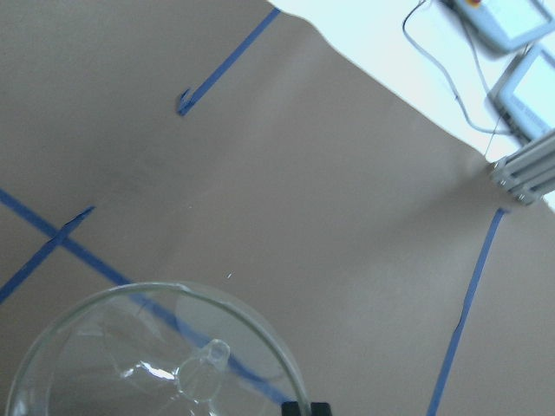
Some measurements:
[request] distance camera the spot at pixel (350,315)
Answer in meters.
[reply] 0.416 m.
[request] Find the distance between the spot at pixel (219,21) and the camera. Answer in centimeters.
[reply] Roughly 51.3 cm.
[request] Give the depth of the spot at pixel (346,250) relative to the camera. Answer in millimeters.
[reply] 442 mm or so.
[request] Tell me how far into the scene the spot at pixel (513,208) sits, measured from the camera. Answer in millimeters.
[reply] About 540 mm from the camera.
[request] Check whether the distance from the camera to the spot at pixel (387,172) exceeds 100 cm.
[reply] No.
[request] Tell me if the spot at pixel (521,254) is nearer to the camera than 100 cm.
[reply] Yes.
